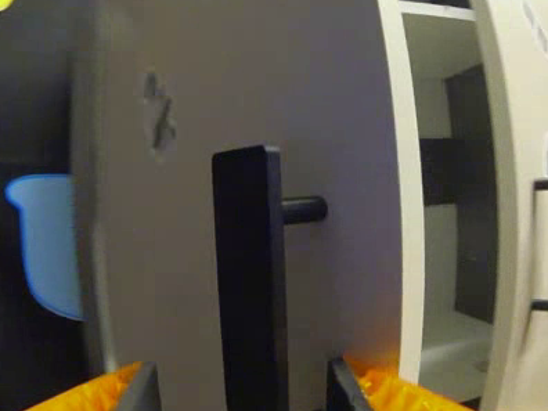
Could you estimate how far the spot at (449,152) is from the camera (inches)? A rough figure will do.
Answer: Its depth is about 29 inches.
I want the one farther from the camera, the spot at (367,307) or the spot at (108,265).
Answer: The spot at (108,265) is the farther one.
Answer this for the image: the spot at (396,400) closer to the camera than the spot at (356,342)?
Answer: yes
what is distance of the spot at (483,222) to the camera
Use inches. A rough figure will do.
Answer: Depth: 27 inches.
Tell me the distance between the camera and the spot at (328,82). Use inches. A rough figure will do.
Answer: About 6 inches.
